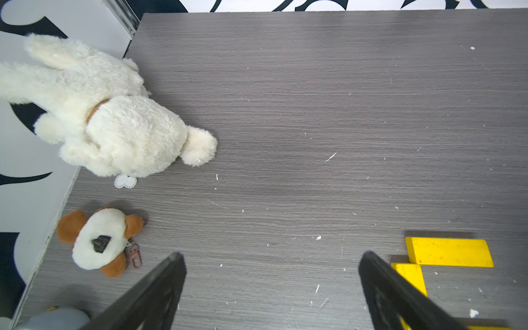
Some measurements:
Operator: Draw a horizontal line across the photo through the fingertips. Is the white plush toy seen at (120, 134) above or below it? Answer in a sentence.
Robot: In the photo, the white plush toy seen at (120, 134) is above the fingertips.
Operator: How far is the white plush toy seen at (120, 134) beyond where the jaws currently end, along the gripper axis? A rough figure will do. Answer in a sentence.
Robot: The gripper's remaining advance to be level with the white plush toy seen at (120, 134) is 6 in.
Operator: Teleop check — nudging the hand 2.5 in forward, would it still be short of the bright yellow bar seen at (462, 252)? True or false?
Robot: true
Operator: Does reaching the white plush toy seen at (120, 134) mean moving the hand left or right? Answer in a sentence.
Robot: Relative to the end effector, the white plush toy seen at (120, 134) falls on the left.
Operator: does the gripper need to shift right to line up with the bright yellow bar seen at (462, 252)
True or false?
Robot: true
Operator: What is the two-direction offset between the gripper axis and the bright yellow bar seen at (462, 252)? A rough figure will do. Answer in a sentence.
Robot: To center the bright yellow bar seen at (462, 252) on the tool axis, the gripper moves 10 in to the right and 5 in down.
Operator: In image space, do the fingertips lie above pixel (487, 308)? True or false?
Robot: True.
